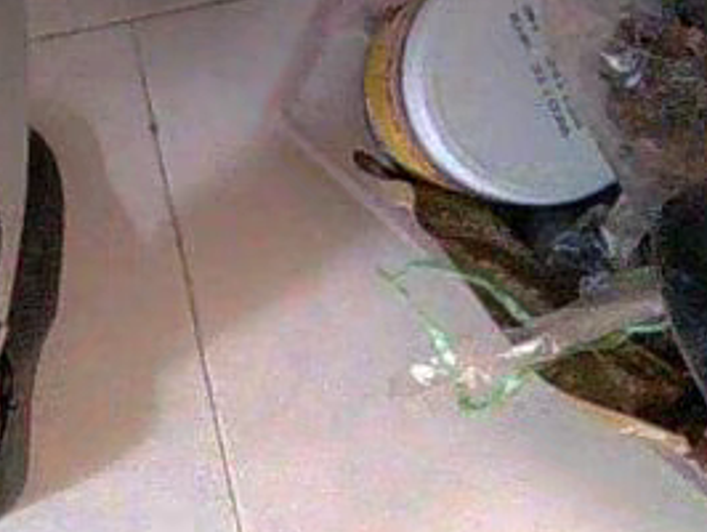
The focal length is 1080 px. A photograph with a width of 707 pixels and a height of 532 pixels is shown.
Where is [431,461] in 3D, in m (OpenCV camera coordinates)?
(0.038, 0.097, 0.569)

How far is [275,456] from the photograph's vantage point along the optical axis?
0.561 meters

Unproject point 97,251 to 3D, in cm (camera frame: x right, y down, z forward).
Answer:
(-13.2, -0.7, 54.9)

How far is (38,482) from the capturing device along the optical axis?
54.5 cm

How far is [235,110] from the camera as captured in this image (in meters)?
0.551

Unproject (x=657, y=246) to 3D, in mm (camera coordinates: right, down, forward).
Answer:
(29, -2, 107)

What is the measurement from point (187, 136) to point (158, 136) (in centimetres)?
1.5

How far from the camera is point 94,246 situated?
0.548 meters

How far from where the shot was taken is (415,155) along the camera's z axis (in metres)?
0.366

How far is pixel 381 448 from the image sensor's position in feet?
1.857

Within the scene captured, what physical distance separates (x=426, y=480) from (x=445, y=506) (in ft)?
0.053

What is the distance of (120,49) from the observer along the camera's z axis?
1.787 ft

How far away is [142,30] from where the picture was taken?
0.546 m

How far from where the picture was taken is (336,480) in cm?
56.5
